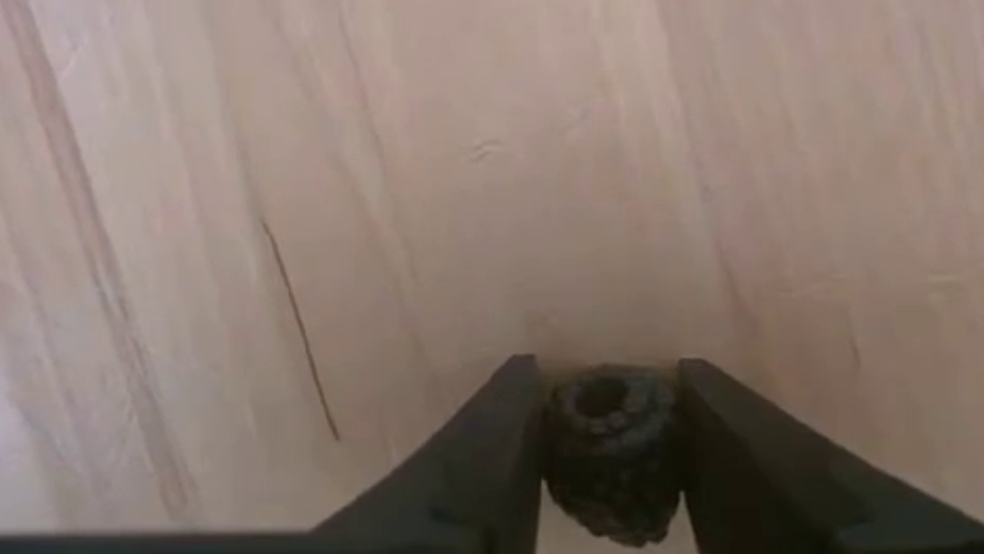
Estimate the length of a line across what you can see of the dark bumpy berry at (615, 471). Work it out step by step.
Real size: about 2.3 cm
Edges: (615, 367), (615, 540)
Apparent size = 540 - 367 = 173 px
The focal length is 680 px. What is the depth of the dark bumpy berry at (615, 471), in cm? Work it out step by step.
Depth = focal length * real size / apparent size = 680 * 2.3 / 173 = 9.0 cm
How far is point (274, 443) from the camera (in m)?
0.108
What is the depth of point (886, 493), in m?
0.063
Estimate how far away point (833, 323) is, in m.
0.102
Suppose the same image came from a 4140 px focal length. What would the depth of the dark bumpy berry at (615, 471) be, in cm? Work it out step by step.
Depth = focal length * real size / apparent size = 4140 * 2.3 / 173 = 55.0 cm
